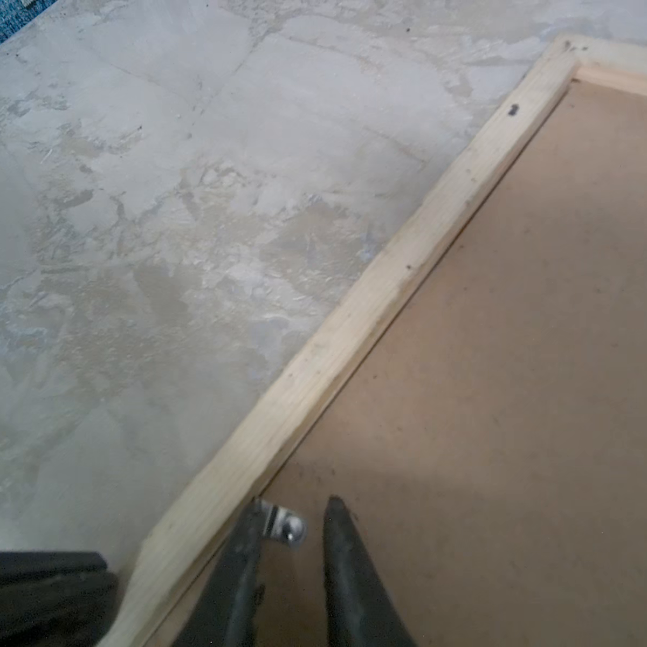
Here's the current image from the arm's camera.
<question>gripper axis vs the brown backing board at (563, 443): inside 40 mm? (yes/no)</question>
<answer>No.</answer>
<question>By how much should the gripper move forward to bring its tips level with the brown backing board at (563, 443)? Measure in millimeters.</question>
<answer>15</answer>
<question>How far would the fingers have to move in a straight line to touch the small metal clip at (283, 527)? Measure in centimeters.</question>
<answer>1.4</answer>
